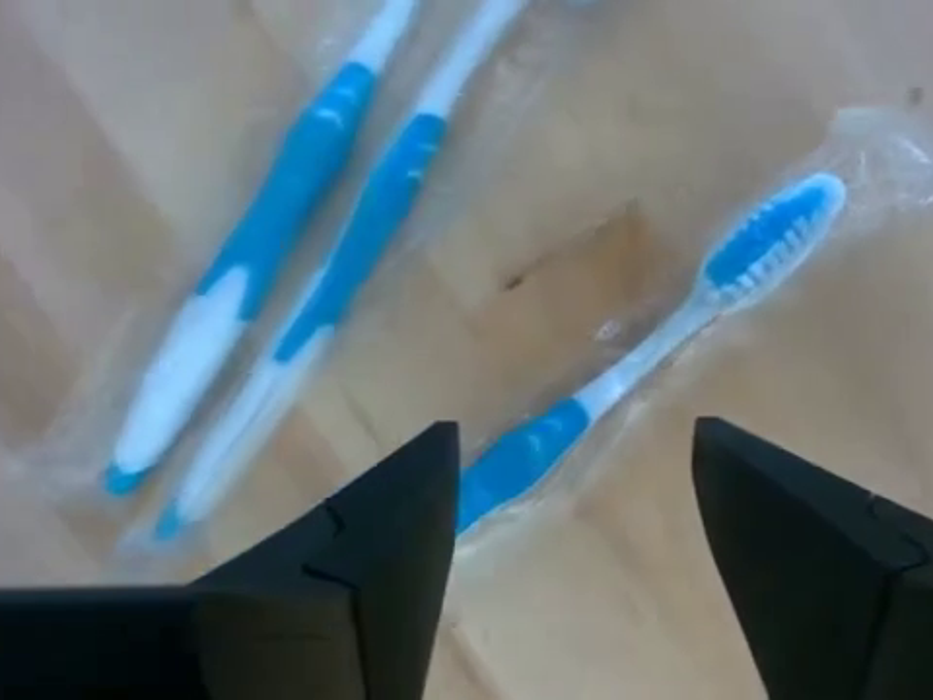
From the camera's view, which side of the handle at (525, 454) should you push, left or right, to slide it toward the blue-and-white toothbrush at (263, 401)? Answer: right
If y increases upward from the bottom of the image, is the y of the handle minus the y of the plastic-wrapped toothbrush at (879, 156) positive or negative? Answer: negative
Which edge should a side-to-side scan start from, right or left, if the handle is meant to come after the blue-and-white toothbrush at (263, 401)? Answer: left
